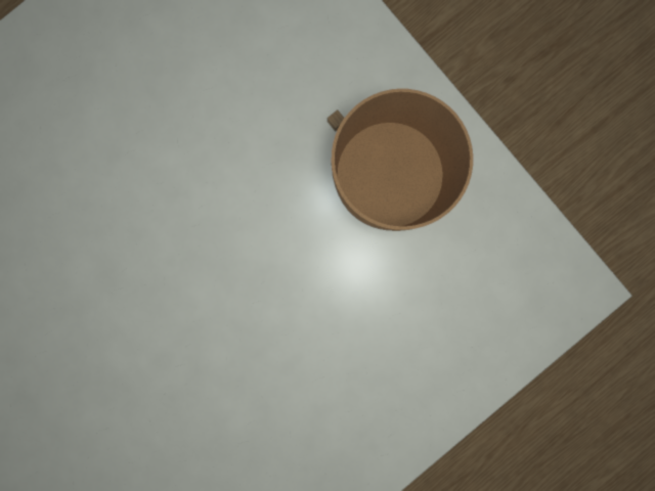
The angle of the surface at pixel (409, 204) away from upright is 90°.
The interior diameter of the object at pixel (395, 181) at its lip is 17.7 centimeters.
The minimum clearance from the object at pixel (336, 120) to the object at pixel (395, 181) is 2.0 centimeters.
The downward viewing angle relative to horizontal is 89°.
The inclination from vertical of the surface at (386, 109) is 4°.
